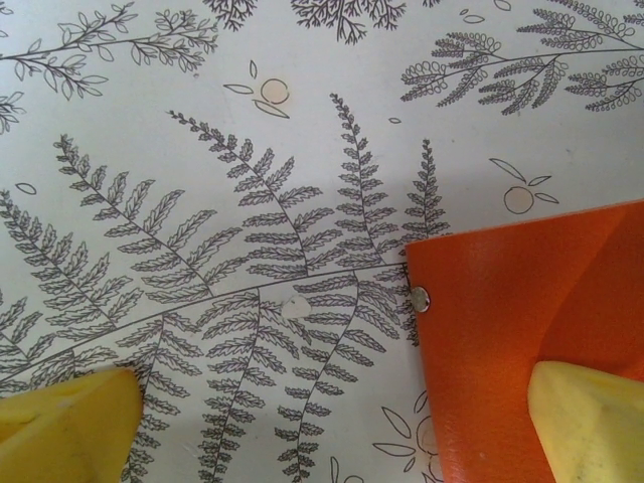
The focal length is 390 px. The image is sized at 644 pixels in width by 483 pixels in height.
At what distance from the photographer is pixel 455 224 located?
10.6 cm

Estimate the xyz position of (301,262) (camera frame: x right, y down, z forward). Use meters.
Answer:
(-0.006, 0.005, 0.102)

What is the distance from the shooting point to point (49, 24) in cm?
10.3

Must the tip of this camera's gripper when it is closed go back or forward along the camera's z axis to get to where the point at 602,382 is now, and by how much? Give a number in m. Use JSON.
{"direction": "back", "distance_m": 0.017}

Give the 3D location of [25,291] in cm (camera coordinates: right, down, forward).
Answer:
(-7.4, 1.2, 9.6)

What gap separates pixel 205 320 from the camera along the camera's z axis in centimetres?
9.9

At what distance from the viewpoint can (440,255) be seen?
9.6cm

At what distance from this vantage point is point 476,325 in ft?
0.306

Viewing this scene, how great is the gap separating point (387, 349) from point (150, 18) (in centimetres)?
10.9

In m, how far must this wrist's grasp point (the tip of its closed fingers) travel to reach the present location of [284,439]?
0.020

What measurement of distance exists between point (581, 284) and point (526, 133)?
44 millimetres

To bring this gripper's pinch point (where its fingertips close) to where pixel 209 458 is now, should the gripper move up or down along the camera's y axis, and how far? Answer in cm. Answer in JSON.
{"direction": "down", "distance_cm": 1.9}

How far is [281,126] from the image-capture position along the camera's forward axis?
0.345 ft

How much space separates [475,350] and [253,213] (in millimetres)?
65

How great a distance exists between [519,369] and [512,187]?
49 millimetres

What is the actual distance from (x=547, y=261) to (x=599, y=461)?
0.044m

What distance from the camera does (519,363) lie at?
0.305 ft

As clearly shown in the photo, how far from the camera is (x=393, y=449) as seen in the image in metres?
0.099

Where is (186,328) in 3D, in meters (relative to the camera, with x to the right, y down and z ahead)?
(-0.035, 0.022, 0.098)

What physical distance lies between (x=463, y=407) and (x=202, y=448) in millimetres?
64

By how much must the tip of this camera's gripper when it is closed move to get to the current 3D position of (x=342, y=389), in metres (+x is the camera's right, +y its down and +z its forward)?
(0.003, 0.003, 0.006)

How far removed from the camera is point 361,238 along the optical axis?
10.4cm
